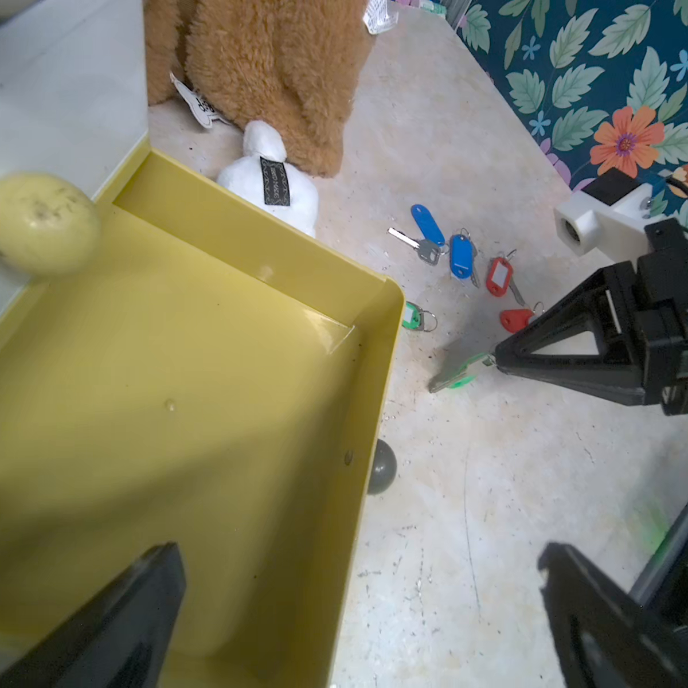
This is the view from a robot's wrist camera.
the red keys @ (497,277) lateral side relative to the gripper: right
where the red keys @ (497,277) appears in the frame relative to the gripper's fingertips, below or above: above
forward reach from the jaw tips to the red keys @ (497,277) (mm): 312
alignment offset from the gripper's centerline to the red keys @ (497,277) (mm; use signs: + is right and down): (130, 28)
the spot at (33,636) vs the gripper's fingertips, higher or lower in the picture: lower
